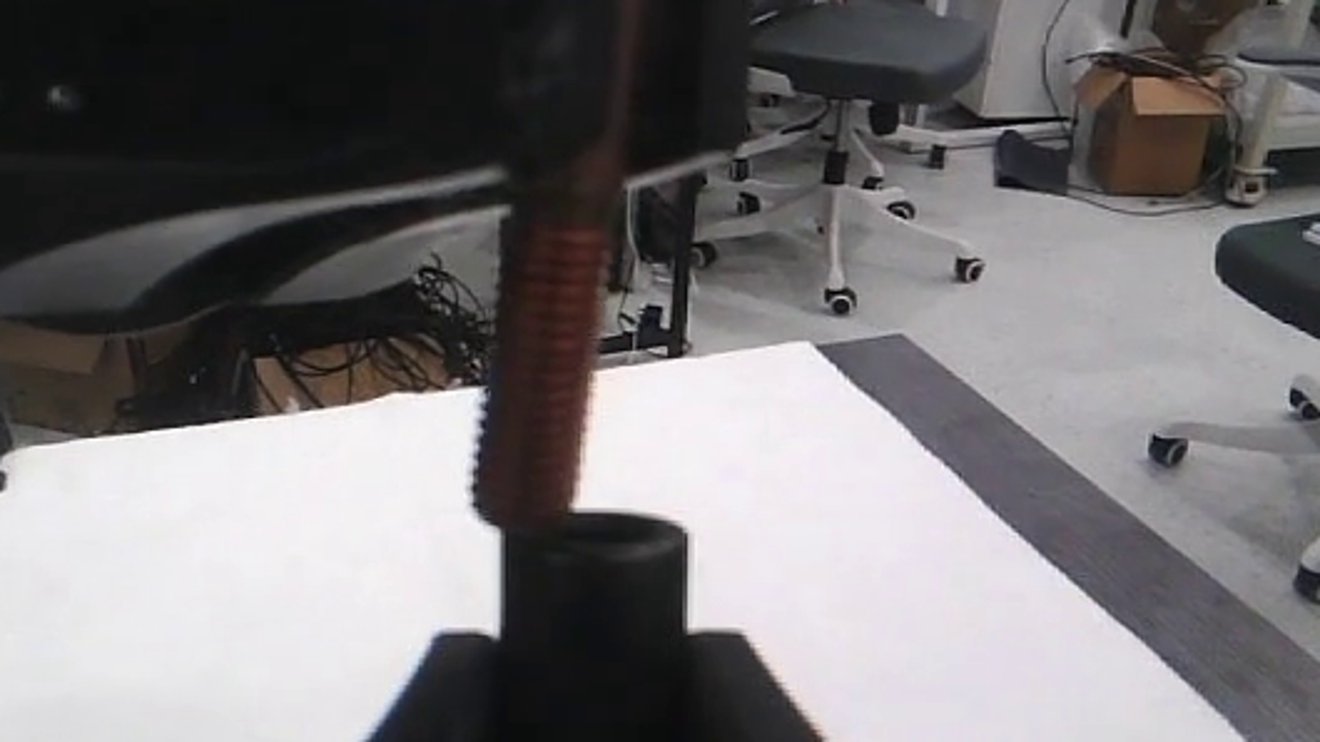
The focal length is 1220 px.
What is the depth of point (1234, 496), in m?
1.93
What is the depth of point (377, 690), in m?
0.54
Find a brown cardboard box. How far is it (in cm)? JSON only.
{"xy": [1149, 125], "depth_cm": 303.6}
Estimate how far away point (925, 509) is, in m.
0.67
